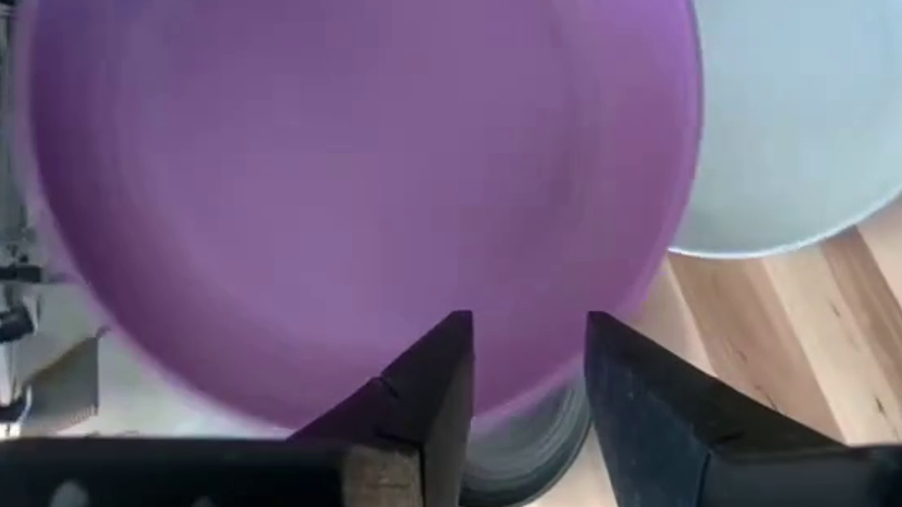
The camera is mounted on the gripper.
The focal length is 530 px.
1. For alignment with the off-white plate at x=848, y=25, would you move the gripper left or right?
I'm going with right.
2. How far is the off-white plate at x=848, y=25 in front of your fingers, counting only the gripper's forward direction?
183 millimeters.
